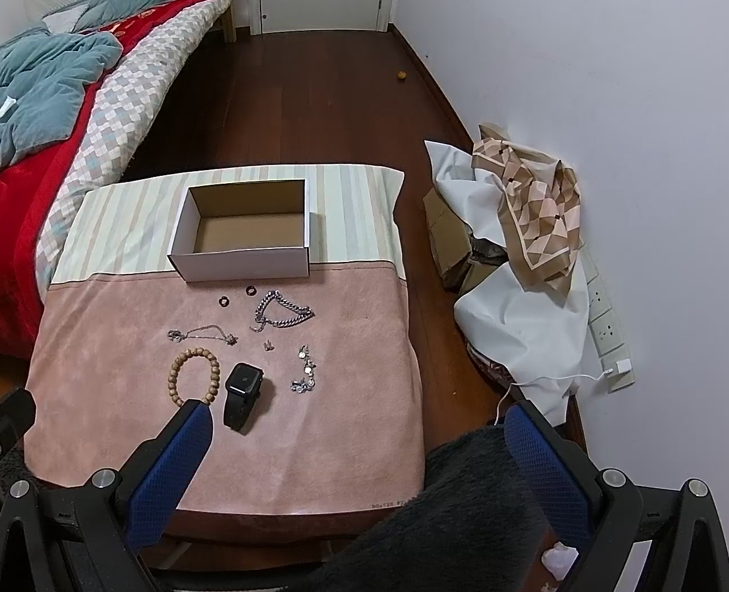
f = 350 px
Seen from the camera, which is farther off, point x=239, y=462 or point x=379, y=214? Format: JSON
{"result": "point x=379, y=214"}
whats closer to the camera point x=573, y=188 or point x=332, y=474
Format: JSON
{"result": "point x=332, y=474"}
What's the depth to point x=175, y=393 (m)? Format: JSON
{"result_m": 0.377}
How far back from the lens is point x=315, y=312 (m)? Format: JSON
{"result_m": 0.452}
